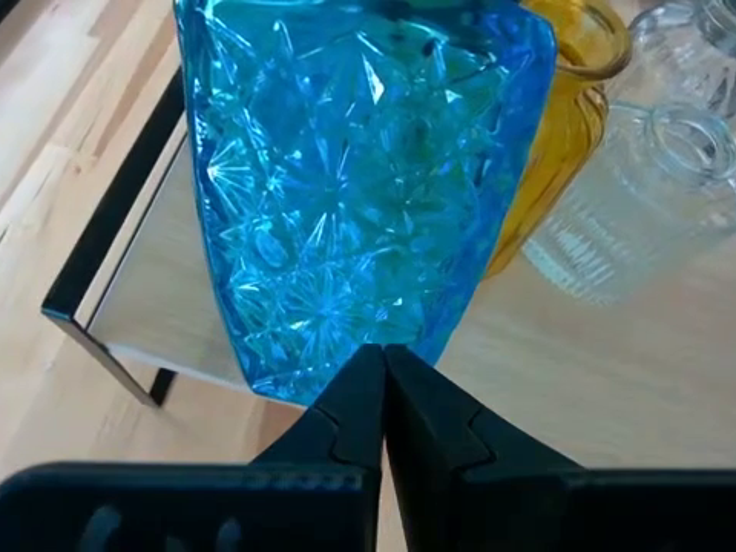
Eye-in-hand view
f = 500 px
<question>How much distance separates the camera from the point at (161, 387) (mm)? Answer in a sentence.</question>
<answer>In camera coordinates, the point at (161, 387) has a depth of 318 millimetres.</answer>
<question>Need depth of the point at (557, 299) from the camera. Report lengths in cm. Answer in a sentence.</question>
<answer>Along the camera's viewing axis, the point at (557, 299) is 22.8 centimetres out.</answer>
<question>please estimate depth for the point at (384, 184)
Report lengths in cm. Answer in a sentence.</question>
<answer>The point at (384, 184) has a depth from the camera of 9.9 centimetres.</answer>
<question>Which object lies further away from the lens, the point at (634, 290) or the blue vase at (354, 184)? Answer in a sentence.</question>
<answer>As for the point at (634, 290) and the blue vase at (354, 184), the farther away is the point at (634, 290).</answer>
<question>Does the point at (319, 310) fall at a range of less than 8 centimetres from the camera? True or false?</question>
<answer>False</answer>
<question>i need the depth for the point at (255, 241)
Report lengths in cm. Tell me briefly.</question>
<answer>The point at (255, 241) is at a depth of 10.8 centimetres.</answer>
